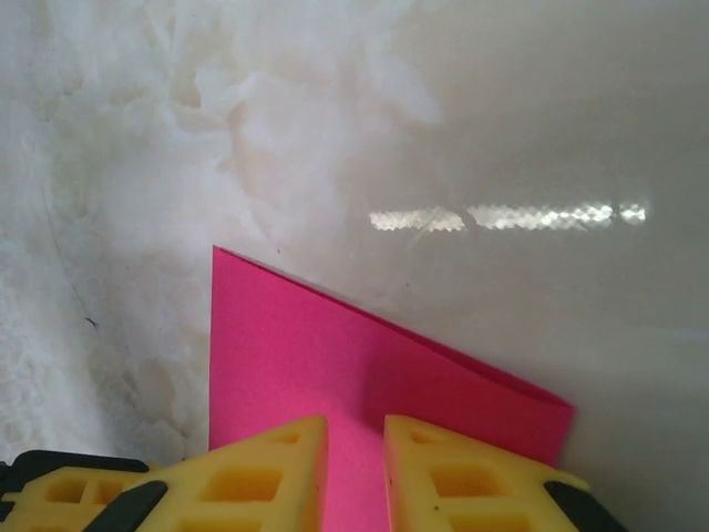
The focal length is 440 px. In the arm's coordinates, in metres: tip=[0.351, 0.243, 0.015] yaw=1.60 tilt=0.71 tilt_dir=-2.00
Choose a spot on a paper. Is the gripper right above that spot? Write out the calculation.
Paper: at (321, 355)
Going straight down, the gripper lands at: (371, 426)
Offset right in the picture ≈ -0.014 m
Offset up in the picture ≈ 0.014 m
Picture right, in the arm's axes = (cos(yaw), sin(yaw)) = (cos(1.60), sin(1.60)) = (-0.029, 1.000)
Picture up, in the arm's axes = (-sin(yaw), cos(yaw)) = (-1.000, -0.029)
Move = offset right * picture right + offset up * picture up = -0.014 * (-0.029, 1.000) + 0.014 * (-1.000, -0.029) = (-0.014, -0.014) m
Target = tip + move = (0.351, 0.243) + (-0.014, -0.014) = (0.337, 0.229) m
Distance to move = sqrt((-0.014)^2 + (-0.014)^2) = 0.01980 m
Lined up (within 0.02 m)? 0.01980 < 0.02, so yes
